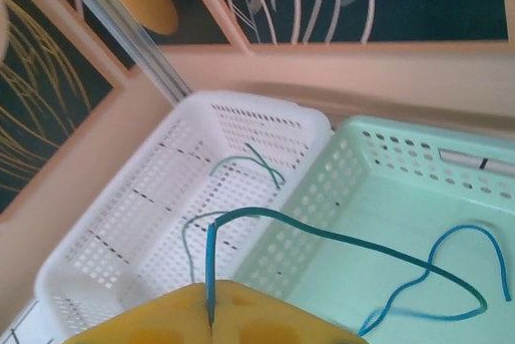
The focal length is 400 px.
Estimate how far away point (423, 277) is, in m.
0.348
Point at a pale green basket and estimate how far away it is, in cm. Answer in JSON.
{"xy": [391, 184], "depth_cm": 42.4}
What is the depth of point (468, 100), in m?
0.396
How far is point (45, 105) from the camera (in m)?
0.694
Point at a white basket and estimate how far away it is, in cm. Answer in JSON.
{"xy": [121, 258], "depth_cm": 56.3}
